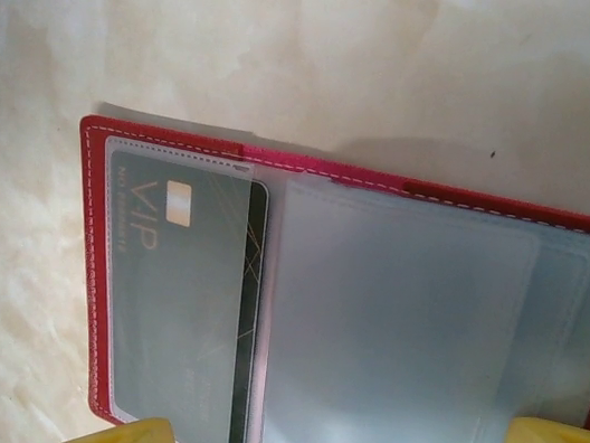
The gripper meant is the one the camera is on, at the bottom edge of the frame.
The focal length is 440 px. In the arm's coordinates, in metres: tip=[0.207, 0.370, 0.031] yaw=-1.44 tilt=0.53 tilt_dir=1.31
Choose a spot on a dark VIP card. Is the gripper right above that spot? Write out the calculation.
Dark VIP card: pixel (188, 224)
Spot straight below the gripper: (357, 421)
Gap right in the image: about -0.052 m
Gap up in the image: about 0.041 m
Image right, in the arm's axes = (cos(yaw), sin(yaw)) = (cos(-1.44), sin(-1.44)) = (0.130, -0.991)
Image up, in the arm's axes = (-sin(yaw), cos(yaw)) = (0.991, 0.130)
Move = gap right * image right + gap up * image up = -0.052 * (0.130, -0.991) + 0.041 * (0.991, 0.130) = (0.034, 0.057) m
New position = tip + move = (0.207, 0.370) + (0.034, 0.057) = (0.241, 0.427) m
Length of the move = sqrt(0.034^2 + 0.057^2) = 0.066 m
Lined up (within 0.02 m)? 0.066 >= 0.02, so no
